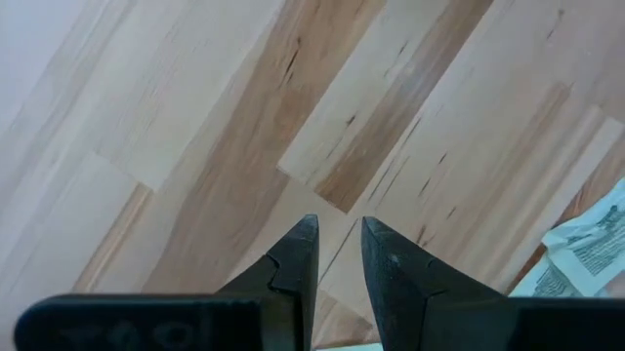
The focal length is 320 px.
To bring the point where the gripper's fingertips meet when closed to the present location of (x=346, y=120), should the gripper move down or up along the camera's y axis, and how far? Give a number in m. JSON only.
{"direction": "up", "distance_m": 0.048}

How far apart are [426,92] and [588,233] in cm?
10.4

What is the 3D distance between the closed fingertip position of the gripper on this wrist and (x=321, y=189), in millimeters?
52

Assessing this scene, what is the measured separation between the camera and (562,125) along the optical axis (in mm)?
154

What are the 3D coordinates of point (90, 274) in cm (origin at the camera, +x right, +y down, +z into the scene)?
(-11.9, 5.1, 16.6)

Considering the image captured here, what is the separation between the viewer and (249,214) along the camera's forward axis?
162mm

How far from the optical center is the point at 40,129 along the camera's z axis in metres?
0.17

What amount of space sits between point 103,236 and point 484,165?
0.655 ft

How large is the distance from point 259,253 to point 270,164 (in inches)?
1.82

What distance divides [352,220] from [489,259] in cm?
7.1

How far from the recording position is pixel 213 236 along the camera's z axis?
16.3 centimetres

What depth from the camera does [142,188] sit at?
0.16 meters

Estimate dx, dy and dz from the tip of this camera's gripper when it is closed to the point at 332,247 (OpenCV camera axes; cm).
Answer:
(-0.1, 1.6, 5.1)

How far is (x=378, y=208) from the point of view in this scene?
15.9 cm

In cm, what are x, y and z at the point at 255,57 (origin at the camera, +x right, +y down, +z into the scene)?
(-3.0, -6.2, 16.0)

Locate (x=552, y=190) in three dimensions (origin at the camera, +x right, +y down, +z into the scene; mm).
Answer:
(117, 6, 155)

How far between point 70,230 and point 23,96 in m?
0.07

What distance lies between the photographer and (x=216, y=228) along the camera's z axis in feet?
0.53

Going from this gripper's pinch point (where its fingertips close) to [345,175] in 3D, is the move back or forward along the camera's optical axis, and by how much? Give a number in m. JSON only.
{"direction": "forward", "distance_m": 0.050}

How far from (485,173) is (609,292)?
8.3 centimetres

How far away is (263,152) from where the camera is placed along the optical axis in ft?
0.53

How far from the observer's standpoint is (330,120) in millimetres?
159
